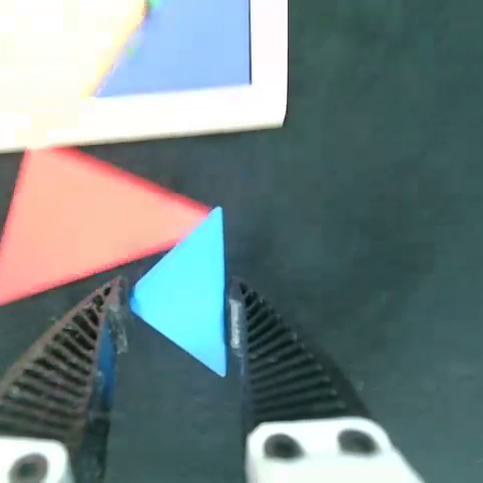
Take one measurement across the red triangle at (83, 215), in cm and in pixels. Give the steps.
Real size ≈ 4.9 cm
Opposite edges: (61, 149), (102, 270)
Size in pixels = √((102 - 61)² + (270 - 149)²) = 128 px
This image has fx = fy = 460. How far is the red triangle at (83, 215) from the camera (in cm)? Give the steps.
Distance from the camera = focal length · real size / size in pixels = 460 · 4.9 / 128 = 17.6 cm
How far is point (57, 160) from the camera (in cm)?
15.7
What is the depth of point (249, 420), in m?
0.087
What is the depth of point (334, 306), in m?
0.203
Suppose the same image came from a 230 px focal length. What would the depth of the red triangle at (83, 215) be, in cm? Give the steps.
Distance from the camera = focal length · real size / size in pixels = 230 · 4.9 / 128 = 8.8 cm
